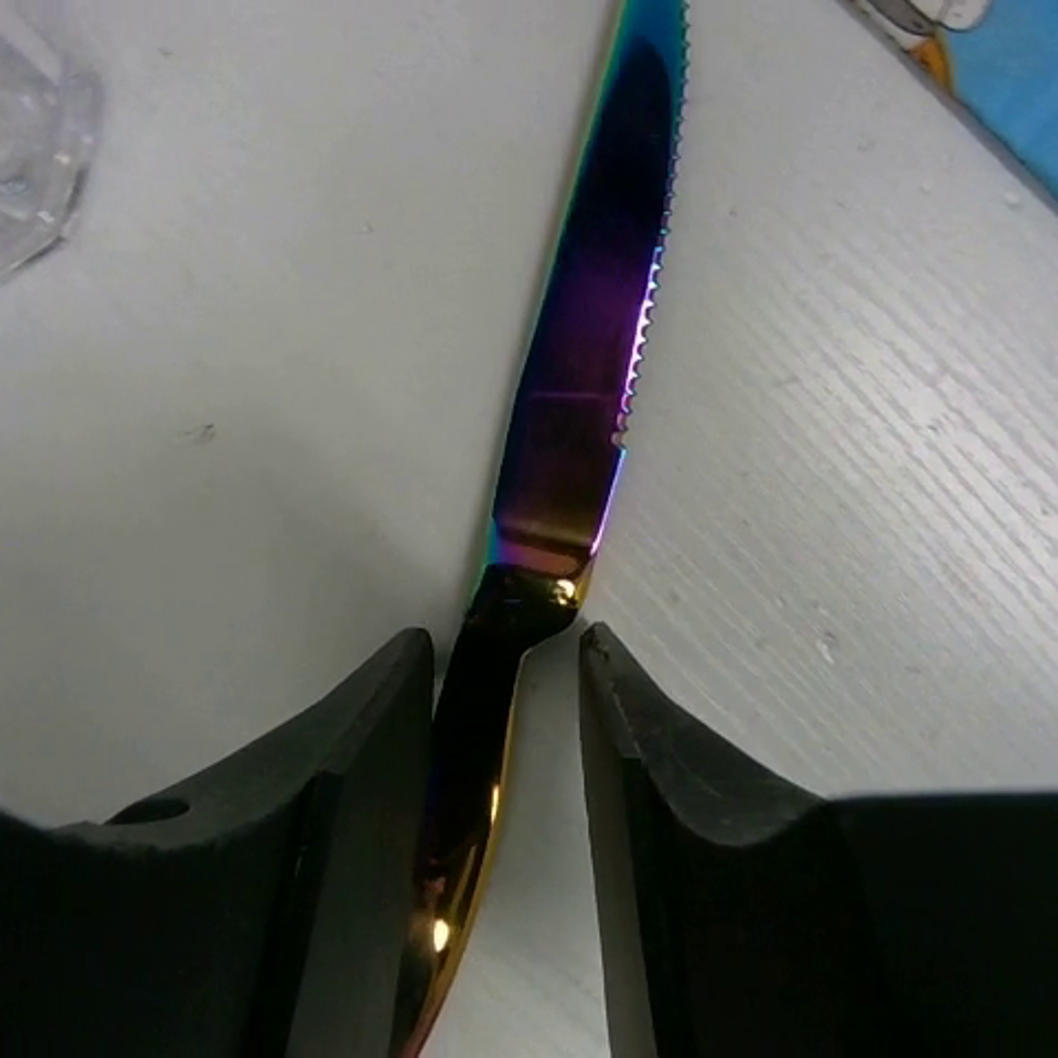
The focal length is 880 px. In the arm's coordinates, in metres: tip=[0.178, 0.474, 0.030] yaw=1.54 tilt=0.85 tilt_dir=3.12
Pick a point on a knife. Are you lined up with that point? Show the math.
Knife: pixel (598, 373)
Going straight down, the gripper lands at: (505, 647)
Error right in the picture ≈ 0.016 m
Error up in the picture ≈ 0.045 m
Picture right, in the arm's axes = (cos(yaw), sin(yaw)) = (cos(1.54), sin(1.54)) = (0.031, 1.000)
Picture up, in the arm's axes = (-sin(yaw), cos(yaw)) = (-1.000, 0.031)
Move = error right · picture right + error up · picture up = 0.016 · (0.031, 1.000) + 0.045 · (-1.000, 0.031) = (-0.045, 0.017) m
Goal = tip + move = (0.178, 0.474) + (-0.045, 0.017) = (0.133, 0.491) m
Length of the move = √((-0.045)² + 0.017²) = 0.048 m
Lined up (within 0.02 m)? 0.048 ≥ 0.02, so no
